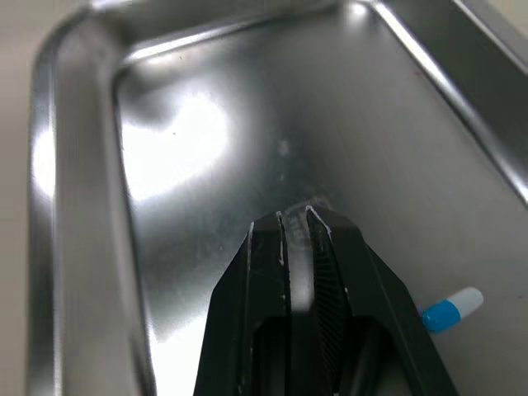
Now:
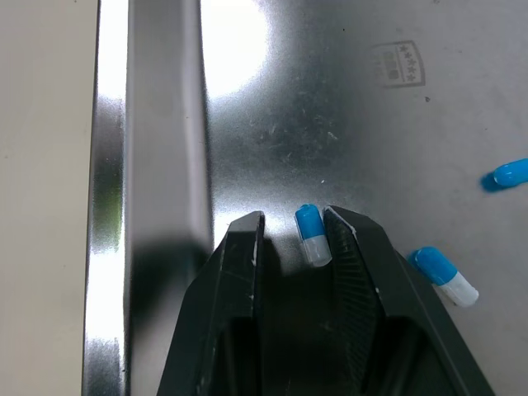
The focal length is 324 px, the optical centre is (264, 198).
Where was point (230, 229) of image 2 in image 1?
on the gripper
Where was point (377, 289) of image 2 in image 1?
on the gripper
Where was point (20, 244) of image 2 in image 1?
out of view
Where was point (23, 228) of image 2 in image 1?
out of view
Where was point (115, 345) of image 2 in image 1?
out of view
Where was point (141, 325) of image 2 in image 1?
on the gripper
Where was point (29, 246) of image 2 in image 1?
out of view
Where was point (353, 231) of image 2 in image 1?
on the gripper
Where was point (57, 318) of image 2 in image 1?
out of view
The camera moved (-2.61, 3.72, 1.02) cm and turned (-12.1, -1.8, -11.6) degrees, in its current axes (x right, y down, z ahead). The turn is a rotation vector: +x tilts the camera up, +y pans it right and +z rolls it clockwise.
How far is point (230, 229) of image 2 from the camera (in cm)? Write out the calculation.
Match in image 1: it moves with the camera, so can't triangulate
Estimated depth ≈ 8.5 cm
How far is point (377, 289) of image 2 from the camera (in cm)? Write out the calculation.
Match in image 1: it moves with the camera, so can't triangulate
Estimated depth ≈ 6.2 cm
